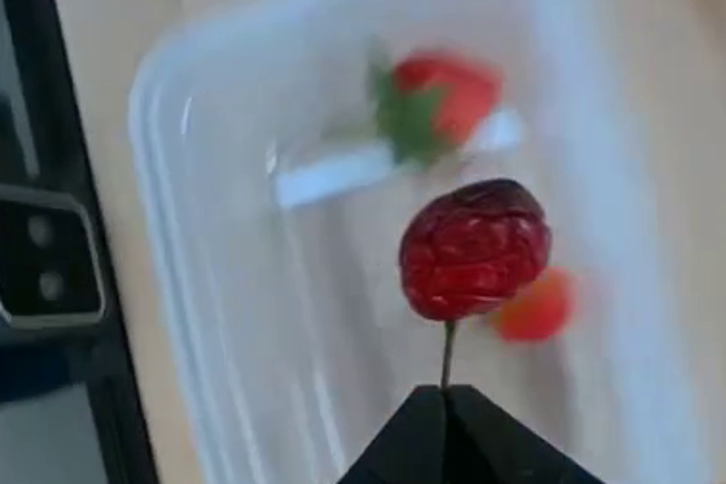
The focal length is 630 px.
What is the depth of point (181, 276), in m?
0.231
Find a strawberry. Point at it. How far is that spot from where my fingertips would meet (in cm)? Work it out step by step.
Where the fingertips would meet: pixel (453, 413), depth ≈ 10.9 cm
Strawberry: pixel (441, 90), depth ≈ 18.2 cm
Ahead = object depth - fingertip depth = 18.2 - 10.9 = 7.3 cm
Right of the fingertips ≈ 0.4 cm
Down from the fingertips ≈ -8.2 cm
Straight-line distance = sqrt(ahead^2 + right^2 + down^2) = sqrt(7.3^2 + 0.4^2 + (-8.2)^2) = 11.0 cm
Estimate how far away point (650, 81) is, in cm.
19.6
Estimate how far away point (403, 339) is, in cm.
21.4
